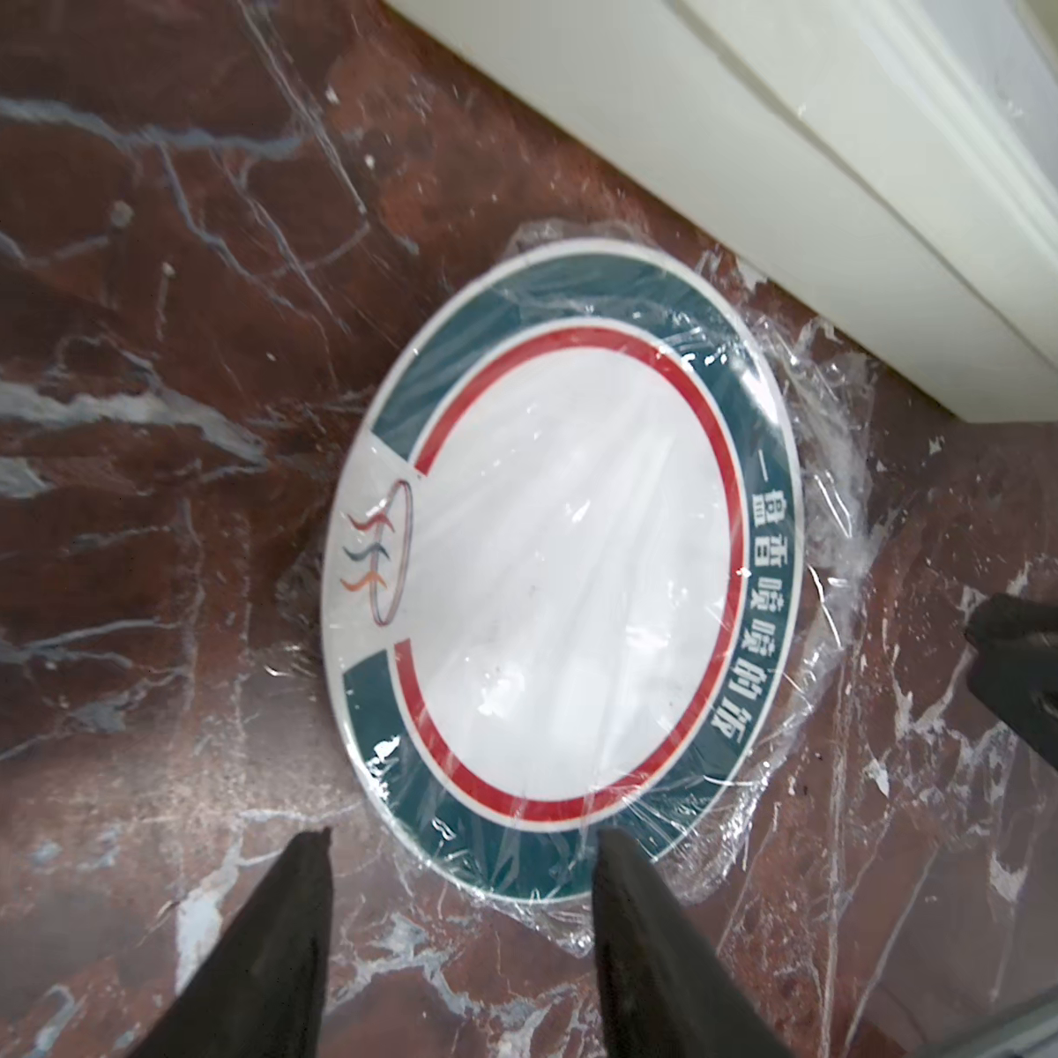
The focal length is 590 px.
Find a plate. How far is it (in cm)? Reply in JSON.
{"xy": [566, 523], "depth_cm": 18.5}
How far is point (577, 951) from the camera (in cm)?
21.0
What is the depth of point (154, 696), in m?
0.138
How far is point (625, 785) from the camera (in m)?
0.203
